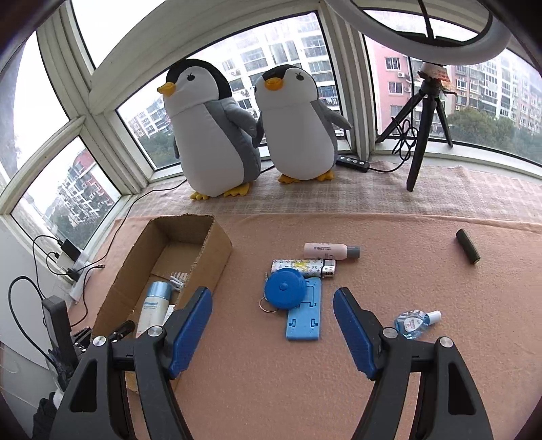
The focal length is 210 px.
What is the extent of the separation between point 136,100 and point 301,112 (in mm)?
512

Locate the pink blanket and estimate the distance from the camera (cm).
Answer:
[407,271], 21.7 cm

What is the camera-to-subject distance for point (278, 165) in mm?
371

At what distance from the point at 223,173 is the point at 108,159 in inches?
19.62

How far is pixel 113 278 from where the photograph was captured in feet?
1.252

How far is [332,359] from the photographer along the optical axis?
7.27 inches

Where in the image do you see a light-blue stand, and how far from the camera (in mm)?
(305,311), 223 mm

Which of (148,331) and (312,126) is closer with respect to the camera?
(148,331)

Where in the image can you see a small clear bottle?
(415, 323)

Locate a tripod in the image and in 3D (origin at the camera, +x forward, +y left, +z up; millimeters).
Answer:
(423,129), at (230, -236, 166)

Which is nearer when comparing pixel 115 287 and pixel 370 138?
pixel 115 287

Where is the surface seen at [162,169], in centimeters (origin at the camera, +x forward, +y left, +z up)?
(62.9, 38.2, 22.8)

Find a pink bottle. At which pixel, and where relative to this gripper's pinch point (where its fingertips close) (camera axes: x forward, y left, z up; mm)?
[330, 251], offset (121, -71, 17)

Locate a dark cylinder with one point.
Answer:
(467,246)

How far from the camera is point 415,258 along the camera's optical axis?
22.2 cm

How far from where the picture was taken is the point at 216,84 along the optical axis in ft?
0.960

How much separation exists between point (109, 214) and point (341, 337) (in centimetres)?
76.7

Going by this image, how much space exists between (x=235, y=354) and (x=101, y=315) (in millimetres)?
239

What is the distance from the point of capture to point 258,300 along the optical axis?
0.256m

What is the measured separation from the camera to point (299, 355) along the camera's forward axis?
0.650ft

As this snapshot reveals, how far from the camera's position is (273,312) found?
9.44 inches

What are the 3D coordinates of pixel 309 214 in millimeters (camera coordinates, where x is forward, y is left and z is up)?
(321, -58, 32)

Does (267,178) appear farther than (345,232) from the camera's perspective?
Yes
